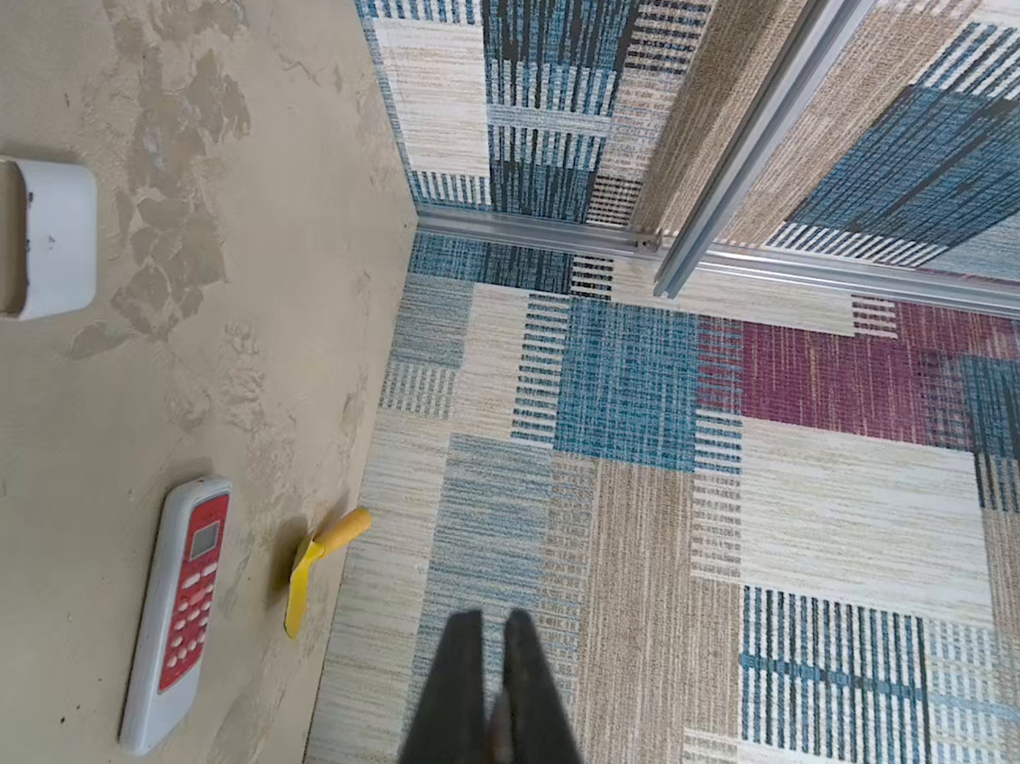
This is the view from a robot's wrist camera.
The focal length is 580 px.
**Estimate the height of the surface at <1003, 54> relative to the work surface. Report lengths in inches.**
21.6 in.

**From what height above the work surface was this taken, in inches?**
7.5 in.

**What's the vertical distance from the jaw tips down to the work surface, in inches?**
7.5 in.

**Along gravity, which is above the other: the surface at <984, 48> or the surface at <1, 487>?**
The surface at <984, 48>.

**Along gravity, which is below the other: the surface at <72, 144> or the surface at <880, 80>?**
The surface at <72, 144>.

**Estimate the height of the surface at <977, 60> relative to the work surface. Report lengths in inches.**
21.1 in.

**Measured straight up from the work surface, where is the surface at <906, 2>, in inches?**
17.7 in.

